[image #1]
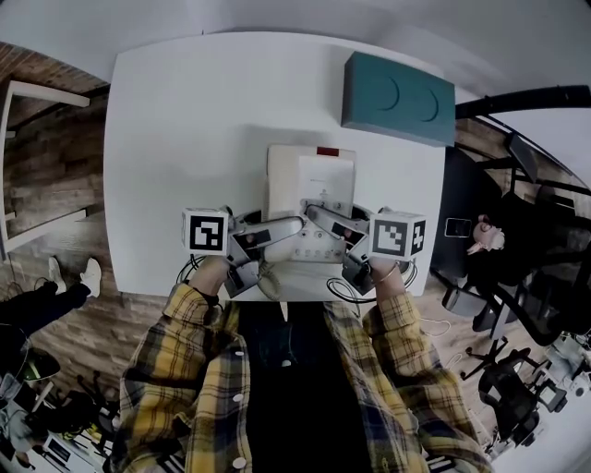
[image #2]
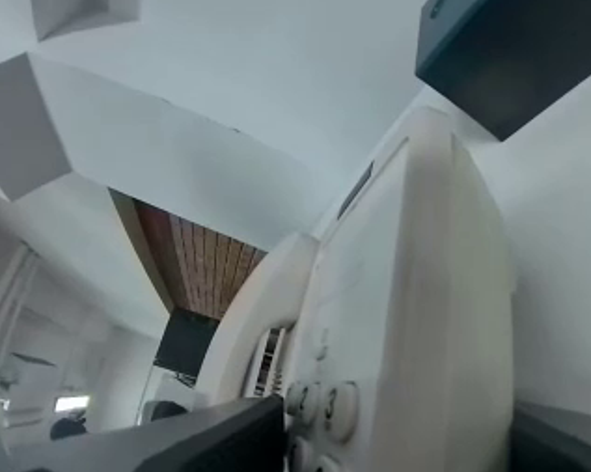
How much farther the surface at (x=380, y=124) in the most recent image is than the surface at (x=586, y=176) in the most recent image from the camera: 0.30 metres.
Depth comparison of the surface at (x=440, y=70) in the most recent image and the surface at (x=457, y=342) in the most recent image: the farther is the surface at (x=440, y=70) in the most recent image.
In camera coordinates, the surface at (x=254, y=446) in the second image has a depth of 0.07 metres.
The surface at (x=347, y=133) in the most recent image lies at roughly 0.42 metres from the camera.
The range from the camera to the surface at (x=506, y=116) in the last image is 0.12 metres.
